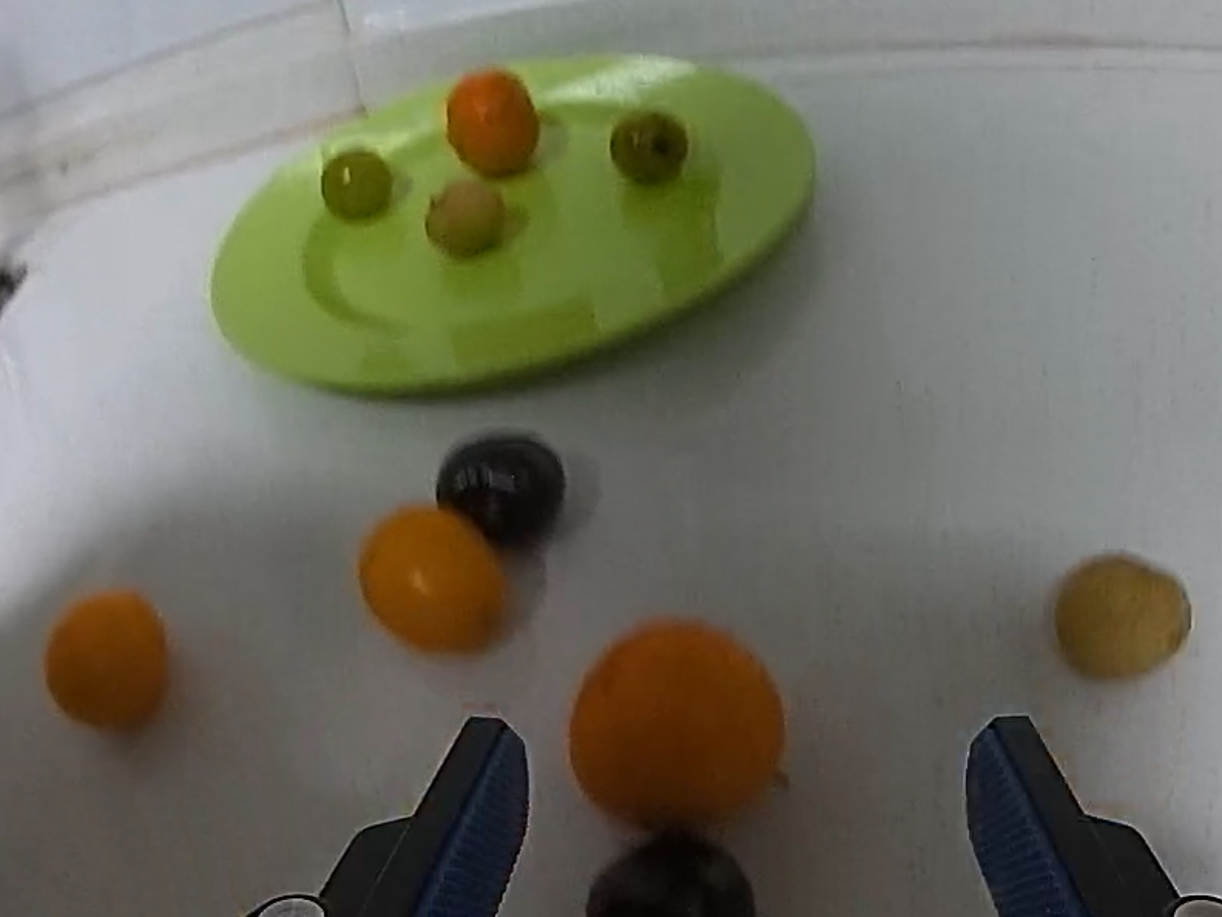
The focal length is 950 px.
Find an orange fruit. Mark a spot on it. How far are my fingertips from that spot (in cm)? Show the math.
Where the fingertips would meet: at (754, 740), depth ≈ 12.9 cm
Orange fruit: at (676, 724), depth ≈ 15.7 cm
Ahead = object depth − fingertip depth = 15.7 − 12.9 = 2.8 cm
Right of the fingertips ≈ -1.3 cm
Down from the fingertips ≈ 0.5 cm
Distance = √(ahead² + right² + down²) = √(2.8² + (-1.3)² + 0.5²) = 3.1 cm
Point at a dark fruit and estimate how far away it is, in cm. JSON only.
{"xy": [676, 913], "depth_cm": 14.4}
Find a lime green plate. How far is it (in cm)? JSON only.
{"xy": [360, 306], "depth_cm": 29.8}
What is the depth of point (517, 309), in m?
0.287
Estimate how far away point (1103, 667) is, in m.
0.182
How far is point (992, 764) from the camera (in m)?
0.105
